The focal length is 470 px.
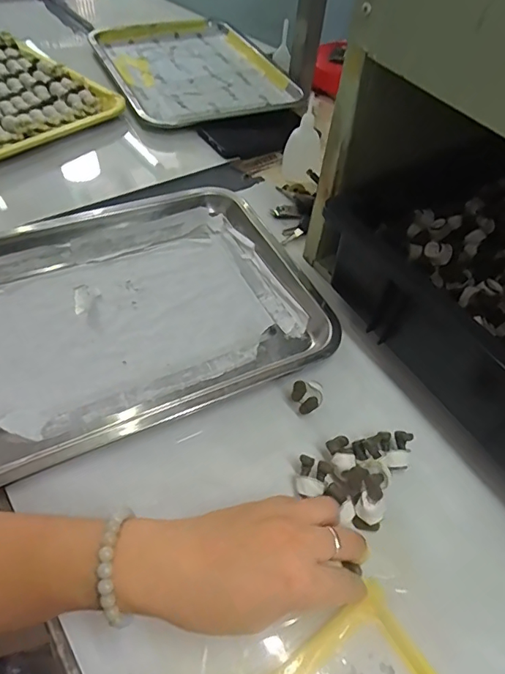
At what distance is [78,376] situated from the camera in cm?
38.9

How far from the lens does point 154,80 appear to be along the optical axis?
0.74 meters

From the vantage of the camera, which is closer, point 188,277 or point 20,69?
point 188,277

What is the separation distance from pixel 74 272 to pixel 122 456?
0.21 metres

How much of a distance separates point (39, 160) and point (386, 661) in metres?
0.63

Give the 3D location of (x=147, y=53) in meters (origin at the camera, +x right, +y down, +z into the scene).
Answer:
(-0.184, -0.496, 0.822)

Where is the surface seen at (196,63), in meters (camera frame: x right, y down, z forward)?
(-0.093, -0.456, 0.782)

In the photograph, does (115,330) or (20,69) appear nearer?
(115,330)

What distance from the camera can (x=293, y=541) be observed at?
25.6 cm

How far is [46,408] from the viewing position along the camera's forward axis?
1.207 feet

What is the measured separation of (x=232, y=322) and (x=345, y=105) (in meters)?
0.20

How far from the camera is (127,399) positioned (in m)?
0.38

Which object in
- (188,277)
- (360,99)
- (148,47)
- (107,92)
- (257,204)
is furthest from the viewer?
(148,47)

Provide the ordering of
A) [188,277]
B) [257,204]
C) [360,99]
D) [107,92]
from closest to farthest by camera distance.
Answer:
[360,99], [188,277], [257,204], [107,92]

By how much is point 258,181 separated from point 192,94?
23.8cm

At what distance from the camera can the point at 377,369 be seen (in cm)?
42.0

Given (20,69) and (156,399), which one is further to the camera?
(20,69)

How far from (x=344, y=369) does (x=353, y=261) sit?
102 millimetres

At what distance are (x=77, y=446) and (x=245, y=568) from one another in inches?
6.17

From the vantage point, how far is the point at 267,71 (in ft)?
2.55

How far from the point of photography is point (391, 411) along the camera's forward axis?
0.40 meters

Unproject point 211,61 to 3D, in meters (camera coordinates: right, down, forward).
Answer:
(-0.069, -0.470, 0.800)

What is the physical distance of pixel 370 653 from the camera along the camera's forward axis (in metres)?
0.28
